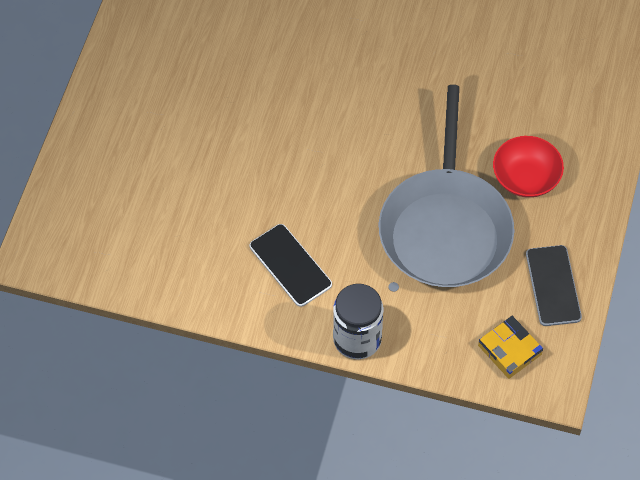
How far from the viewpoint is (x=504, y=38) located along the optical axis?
11.432 feet

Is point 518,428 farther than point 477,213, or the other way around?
point 518,428

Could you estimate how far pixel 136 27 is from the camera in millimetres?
3500

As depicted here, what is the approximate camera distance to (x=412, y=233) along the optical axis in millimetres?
3273

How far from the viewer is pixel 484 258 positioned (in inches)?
127.85

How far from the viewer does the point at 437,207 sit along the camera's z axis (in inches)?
129.87

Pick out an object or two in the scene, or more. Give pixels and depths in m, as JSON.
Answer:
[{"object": "pan", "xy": [446, 220], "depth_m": 3.286}, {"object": "bowl", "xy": [528, 166], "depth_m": 3.340}]

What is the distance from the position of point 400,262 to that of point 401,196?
0.127m

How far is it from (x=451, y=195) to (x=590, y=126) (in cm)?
30.3

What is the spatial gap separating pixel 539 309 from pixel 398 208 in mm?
314

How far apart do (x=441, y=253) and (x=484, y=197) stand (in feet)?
0.436

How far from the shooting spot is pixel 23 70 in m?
4.592

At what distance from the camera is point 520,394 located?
312.3 centimetres

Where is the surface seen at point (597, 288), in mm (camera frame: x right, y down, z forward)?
(489, 85, 3222)

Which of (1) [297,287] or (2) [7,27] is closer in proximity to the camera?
(1) [297,287]

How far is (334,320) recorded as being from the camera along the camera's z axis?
3086mm

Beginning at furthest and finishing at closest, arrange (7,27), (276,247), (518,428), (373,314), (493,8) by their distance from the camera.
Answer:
(7,27) → (518,428) → (493,8) → (276,247) → (373,314)

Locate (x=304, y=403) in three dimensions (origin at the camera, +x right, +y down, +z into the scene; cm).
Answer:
(-3.5, 37.0, 414.5)
